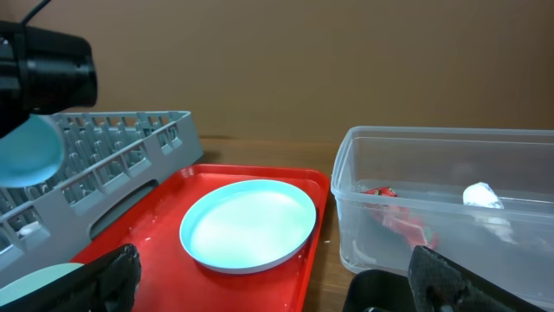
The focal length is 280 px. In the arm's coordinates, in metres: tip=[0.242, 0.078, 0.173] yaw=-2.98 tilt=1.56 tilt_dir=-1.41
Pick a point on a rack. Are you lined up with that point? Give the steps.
Rack: at (121, 160)
Where the gripper would land, going straight down: below the picture
Gap right in the picture ≈ -0.254 m
Gap up in the picture ≈ 0.325 m
Picture right, in the arm's axes = (cos(yaw), sin(yaw)) = (cos(-2.98), sin(-2.98)) = (-0.987, -0.161)
Picture up, in the arm's axes = (-sin(yaw), cos(yaw)) = (0.161, -0.987)
Move = gap right × picture right + gap up × picture up = -0.254 × (-0.987, -0.161) + 0.325 × (0.161, -0.987) = (0.303, -0.280) m
Target = tip + move = (0.242, 0.078) + (0.303, -0.280) = (0.545, -0.202) m
Length of the move = √(0.303² + (-0.280)²) = 0.413 m
Lined up (within 0.02 m)? 0.413 ≥ 0.02, so no
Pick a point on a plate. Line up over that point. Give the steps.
Plate: at (248, 223)
Where the gripper would land, going straight down: below the picture
Gap right in the picture ≈ -0.056 m
Gap up in the picture ≈ 0.248 m
Picture right, in the arm's axes = (cos(yaw), sin(yaw)) = (cos(-2.98), sin(-2.98)) = (-0.987, -0.161)
Picture up, in the arm's axes = (-sin(yaw), cos(yaw)) = (0.161, -0.987)
Move = gap right × picture right + gap up × picture up = -0.056 × (-0.987, -0.161) + 0.248 × (0.161, -0.987) = (0.095, -0.236) m
Target = tip + move = (0.242, 0.078) + (0.095, -0.236) = (0.337, -0.158) m
Length of the move = √(0.095² + (-0.236)²) = 0.254 m
Lined up to begin with (within 0.02 m)? 0.254 ≥ 0.02, so no
